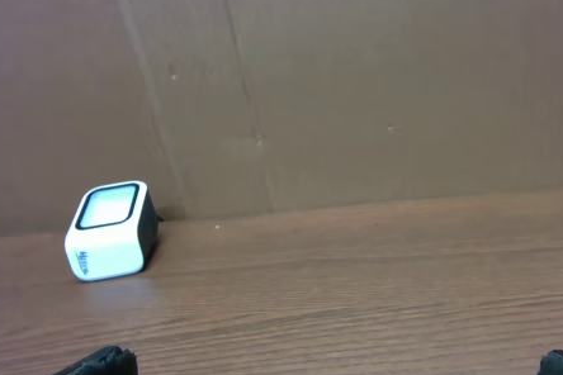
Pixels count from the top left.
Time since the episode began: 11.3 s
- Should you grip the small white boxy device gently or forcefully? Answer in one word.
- Gently
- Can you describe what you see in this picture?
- A small white and black boxy device with a square panel on top sits at the left of a brown wood-grained surface, in front of a plain brownish backdrop, with dark gripper tips just showing at the bottom corners.
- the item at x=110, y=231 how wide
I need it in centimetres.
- My estimate is 12.3 cm.
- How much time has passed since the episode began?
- 11.3 seconds have passed since the episode began.
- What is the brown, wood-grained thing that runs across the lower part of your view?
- A wooden surface
